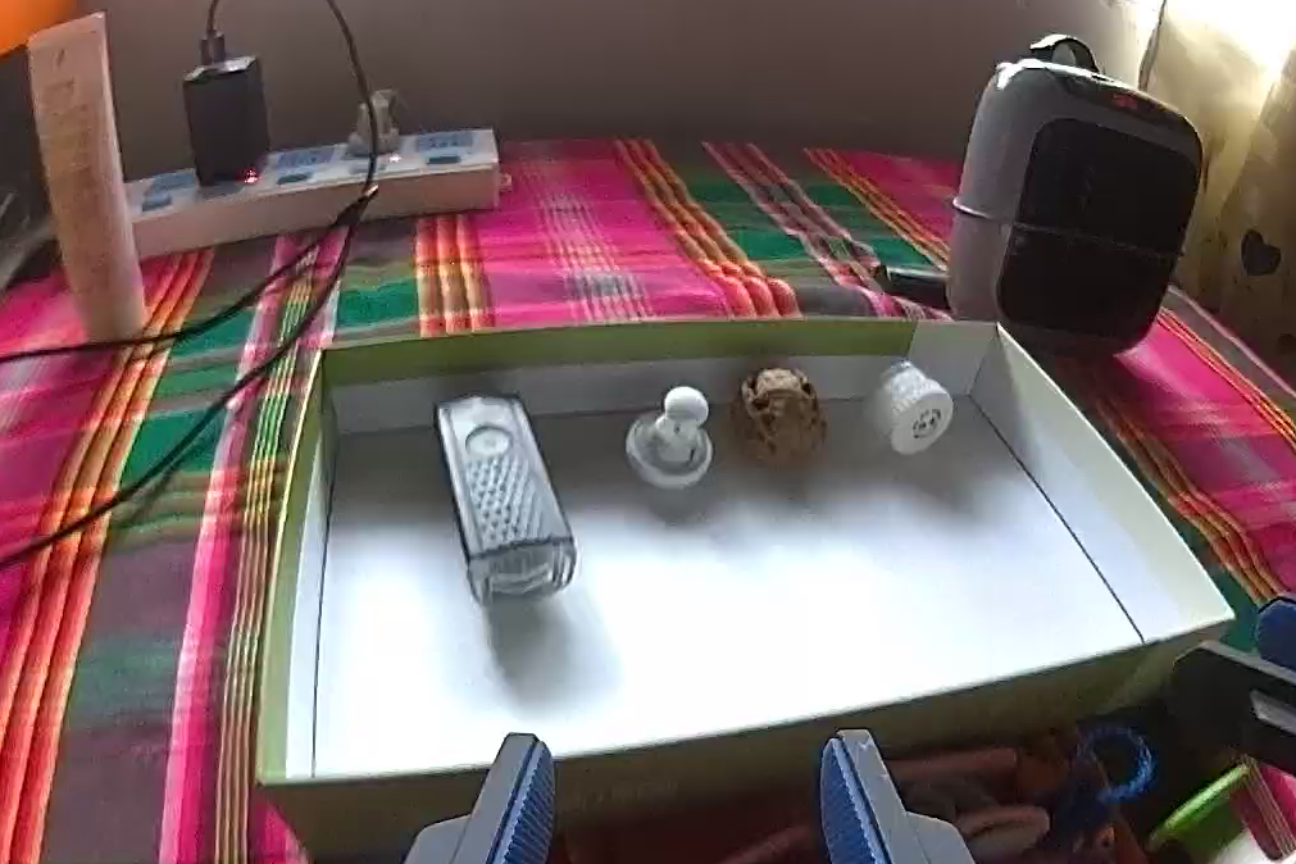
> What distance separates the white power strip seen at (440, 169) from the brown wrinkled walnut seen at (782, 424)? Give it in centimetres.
about 25.6 cm
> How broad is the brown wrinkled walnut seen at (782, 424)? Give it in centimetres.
about 2.7 cm
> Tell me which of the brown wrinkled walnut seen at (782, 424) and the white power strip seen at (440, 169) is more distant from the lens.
the white power strip
